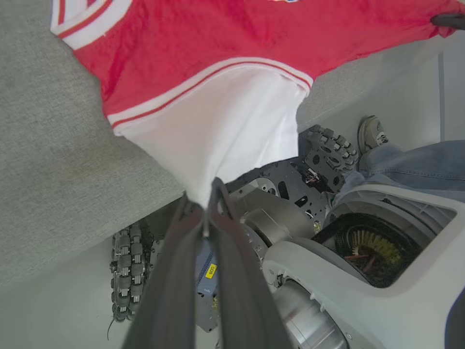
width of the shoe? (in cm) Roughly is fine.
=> 10
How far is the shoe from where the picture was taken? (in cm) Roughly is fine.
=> 84
